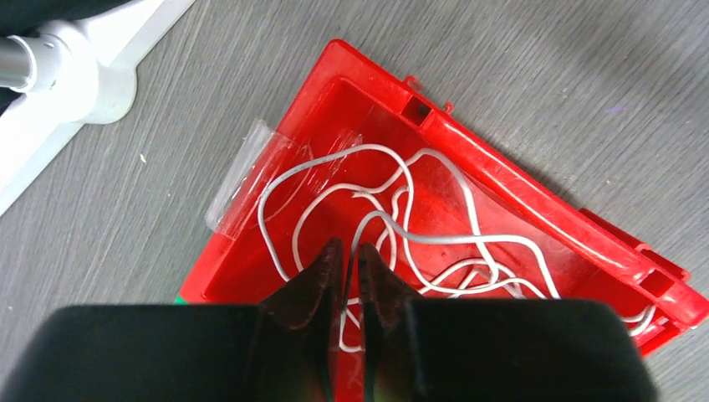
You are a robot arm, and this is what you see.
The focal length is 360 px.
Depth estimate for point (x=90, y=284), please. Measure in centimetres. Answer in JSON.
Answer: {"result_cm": 27.2}
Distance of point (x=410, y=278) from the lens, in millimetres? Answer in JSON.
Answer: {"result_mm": 202}
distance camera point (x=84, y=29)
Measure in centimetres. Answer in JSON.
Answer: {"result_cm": 19.0}
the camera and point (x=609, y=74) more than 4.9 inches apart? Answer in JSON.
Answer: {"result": true}
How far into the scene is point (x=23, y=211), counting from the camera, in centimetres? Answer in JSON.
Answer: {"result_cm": 26.8}
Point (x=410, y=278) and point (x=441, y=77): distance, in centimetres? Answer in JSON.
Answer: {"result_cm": 10.7}
